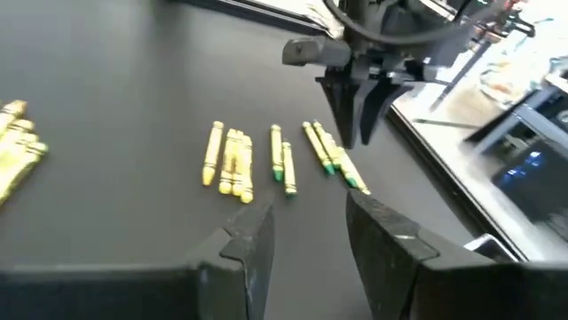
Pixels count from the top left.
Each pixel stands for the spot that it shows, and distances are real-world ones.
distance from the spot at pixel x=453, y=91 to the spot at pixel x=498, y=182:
1.81 m
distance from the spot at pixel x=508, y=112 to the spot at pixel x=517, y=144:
0.35 m
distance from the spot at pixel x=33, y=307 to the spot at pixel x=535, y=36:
5.03 m
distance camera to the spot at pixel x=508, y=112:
2.57 m
